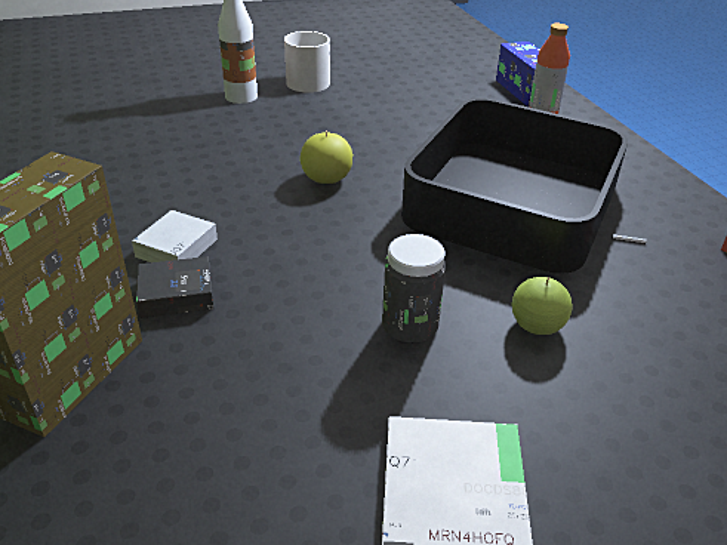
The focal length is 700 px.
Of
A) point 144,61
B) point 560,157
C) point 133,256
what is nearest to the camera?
point 133,256

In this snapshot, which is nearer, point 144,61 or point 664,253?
point 664,253

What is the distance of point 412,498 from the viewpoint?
63.9cm

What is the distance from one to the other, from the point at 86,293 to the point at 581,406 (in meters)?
0.52

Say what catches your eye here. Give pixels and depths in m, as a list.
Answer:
- box (37, 288): 0.640 m
- jar (413, 288): 0.761 m
- bottle (236, 42): 1.233 m

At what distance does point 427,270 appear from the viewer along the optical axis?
751mm

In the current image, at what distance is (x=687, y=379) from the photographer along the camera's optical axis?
2.566ft

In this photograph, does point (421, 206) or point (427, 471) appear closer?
point (427, 471)

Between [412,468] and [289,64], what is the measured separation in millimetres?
905

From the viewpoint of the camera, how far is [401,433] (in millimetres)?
696

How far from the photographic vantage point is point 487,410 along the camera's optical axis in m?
0.74

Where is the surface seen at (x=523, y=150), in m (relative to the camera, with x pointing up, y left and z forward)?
(0.208, -0.273, 1.173)

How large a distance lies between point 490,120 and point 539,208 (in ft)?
0.68

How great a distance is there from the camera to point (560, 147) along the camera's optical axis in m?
1.14

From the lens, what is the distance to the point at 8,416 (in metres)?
0.71

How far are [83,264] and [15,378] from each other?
4.69 inches

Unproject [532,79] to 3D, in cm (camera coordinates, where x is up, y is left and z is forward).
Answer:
(36.4, -31.9, 129.4)

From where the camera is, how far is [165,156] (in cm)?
114.5
